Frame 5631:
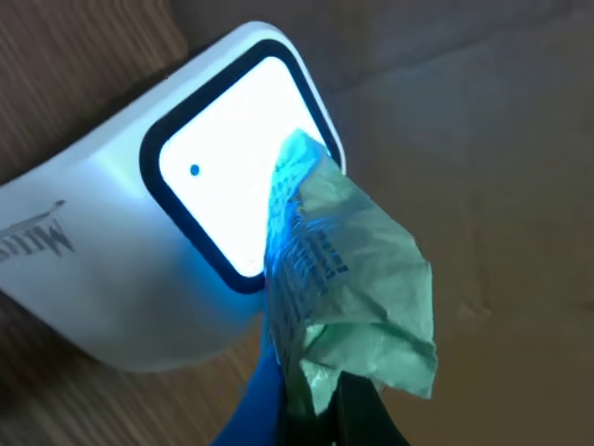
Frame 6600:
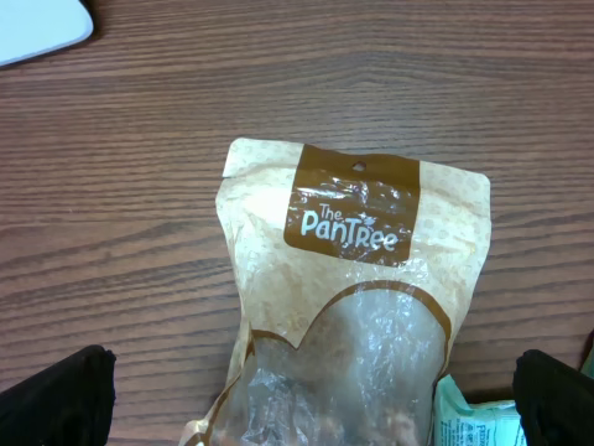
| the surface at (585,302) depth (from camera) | 0.219 metres |
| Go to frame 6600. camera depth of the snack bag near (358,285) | 0.213 metres |
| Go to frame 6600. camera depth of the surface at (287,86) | 0.247 metres |
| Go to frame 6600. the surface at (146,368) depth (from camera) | 0.245 metres |
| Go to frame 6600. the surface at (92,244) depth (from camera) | 0.253 metres |
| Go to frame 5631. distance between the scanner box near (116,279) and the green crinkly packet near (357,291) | 0.085 metres |
